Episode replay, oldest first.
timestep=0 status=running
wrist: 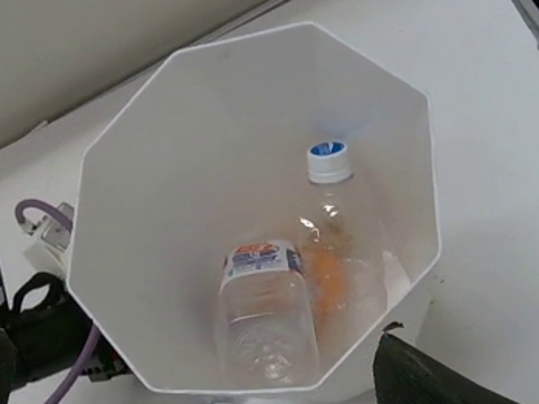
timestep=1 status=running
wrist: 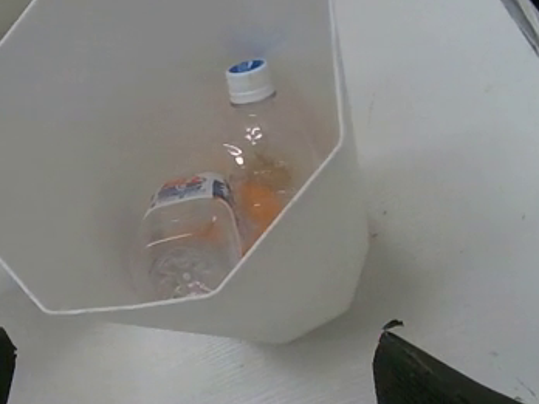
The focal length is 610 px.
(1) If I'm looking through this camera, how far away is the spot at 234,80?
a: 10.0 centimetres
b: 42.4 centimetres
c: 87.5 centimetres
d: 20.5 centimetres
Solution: b
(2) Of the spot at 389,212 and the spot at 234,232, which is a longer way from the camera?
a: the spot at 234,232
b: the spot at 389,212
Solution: b
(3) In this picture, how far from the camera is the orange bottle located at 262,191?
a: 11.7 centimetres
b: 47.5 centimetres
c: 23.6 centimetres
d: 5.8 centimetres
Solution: b
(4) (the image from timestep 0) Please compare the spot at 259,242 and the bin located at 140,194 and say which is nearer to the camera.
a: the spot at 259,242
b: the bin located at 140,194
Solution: b
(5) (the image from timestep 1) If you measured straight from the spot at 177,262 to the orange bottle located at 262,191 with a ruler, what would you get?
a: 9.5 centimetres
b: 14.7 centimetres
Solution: a
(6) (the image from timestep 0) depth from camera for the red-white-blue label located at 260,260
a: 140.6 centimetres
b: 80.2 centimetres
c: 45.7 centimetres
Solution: c
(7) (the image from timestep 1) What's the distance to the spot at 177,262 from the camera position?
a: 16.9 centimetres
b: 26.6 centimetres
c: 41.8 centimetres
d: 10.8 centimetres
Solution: c
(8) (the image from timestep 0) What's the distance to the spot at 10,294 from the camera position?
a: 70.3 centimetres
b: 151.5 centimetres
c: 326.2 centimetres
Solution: a
